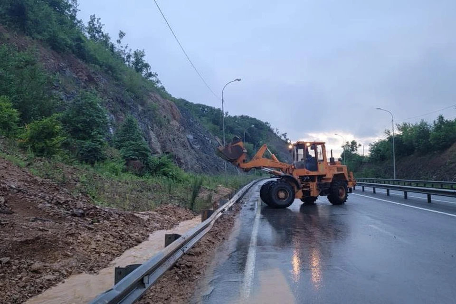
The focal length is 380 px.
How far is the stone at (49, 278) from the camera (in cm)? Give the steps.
Edges: (43, 277), (56, 277)
Real size ≈ 21.1 cm
Size in pixels = 56 - 43 = 13 px
Depth = focal length * real size / size in pixels = 380 * 21.1 / 13 = 616.8 cm
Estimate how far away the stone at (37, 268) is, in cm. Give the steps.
Edges: (30, 267), (44, 267)
Real size ≈ 21.3 cm
Size in pixels = 44 - 30 = 14 px
Depth = focal length * real size / size in pixels = 380 * 21.3 / 14 = 578.1 cm
